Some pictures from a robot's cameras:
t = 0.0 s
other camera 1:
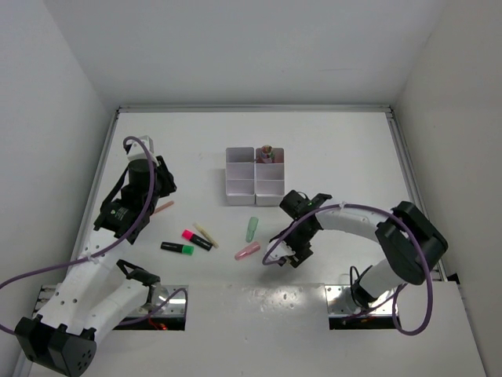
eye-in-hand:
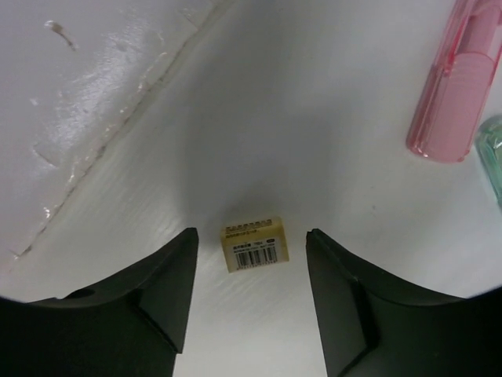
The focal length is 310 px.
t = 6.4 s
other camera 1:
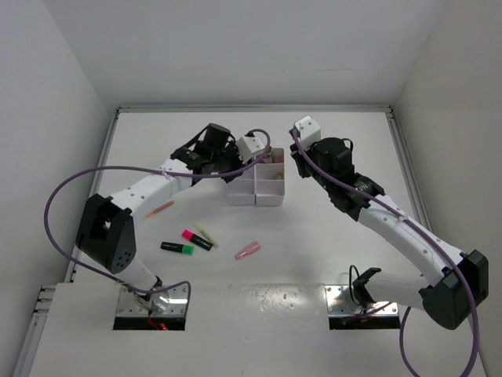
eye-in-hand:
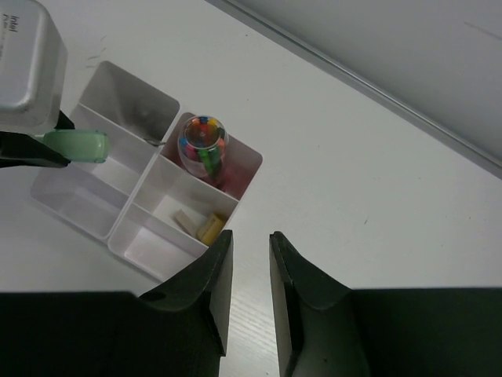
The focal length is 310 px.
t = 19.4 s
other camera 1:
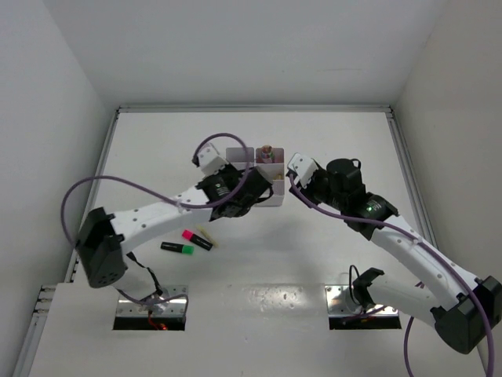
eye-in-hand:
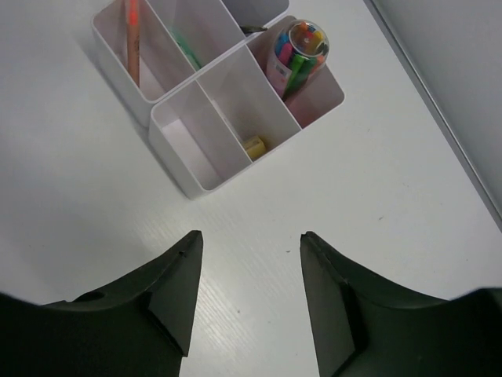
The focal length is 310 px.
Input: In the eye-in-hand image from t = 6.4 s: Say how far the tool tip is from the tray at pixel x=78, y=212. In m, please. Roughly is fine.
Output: Approx. 0.31 m
